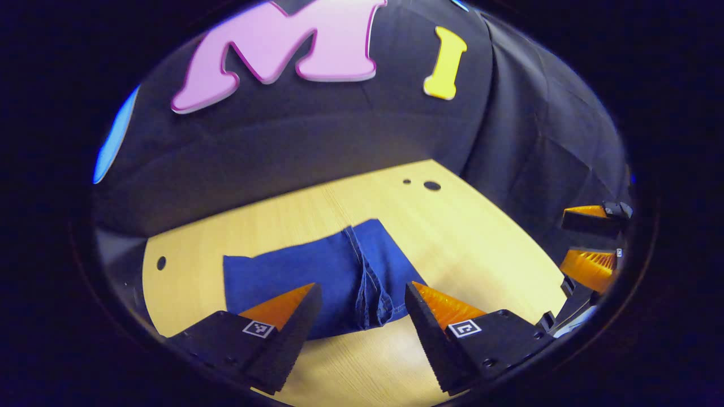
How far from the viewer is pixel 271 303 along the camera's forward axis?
9.5 cm
